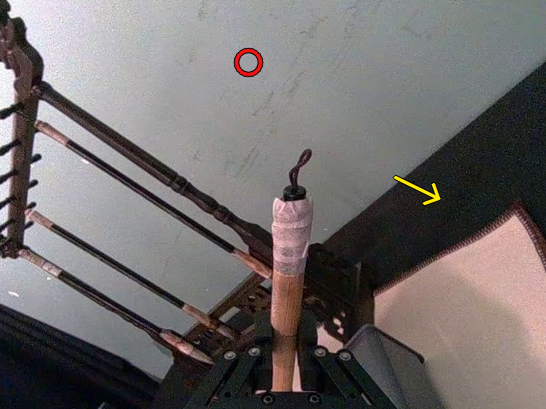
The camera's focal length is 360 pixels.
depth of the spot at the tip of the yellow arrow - 0.337 m
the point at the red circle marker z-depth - 0.387 m
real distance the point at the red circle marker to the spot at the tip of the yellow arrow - 0.241 m
